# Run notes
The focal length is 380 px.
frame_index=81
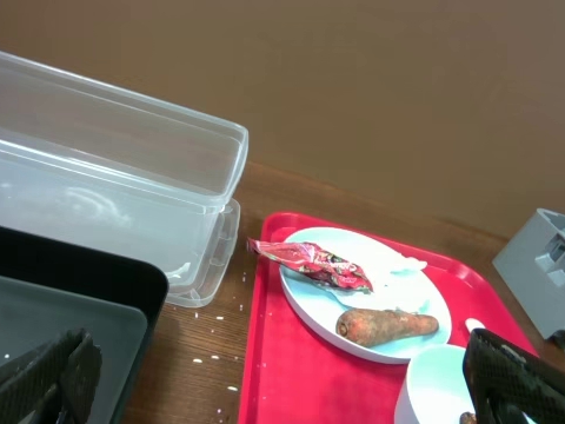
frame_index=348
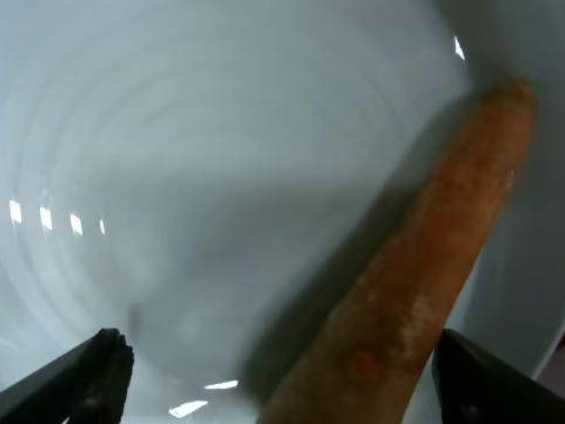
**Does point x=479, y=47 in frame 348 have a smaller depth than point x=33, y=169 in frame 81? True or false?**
true

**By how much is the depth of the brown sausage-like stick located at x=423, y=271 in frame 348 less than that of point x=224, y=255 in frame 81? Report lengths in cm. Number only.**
29.5

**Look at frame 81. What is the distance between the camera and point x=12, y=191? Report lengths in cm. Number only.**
27.5

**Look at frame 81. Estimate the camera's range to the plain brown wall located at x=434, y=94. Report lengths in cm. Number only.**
56.0

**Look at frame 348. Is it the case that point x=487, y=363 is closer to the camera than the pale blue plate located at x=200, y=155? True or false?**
true

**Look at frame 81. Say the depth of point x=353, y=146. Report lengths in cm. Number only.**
60.2

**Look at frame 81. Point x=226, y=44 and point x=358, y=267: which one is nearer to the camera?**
point x=358, y=267

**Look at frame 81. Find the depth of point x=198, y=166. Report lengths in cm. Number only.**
45.0

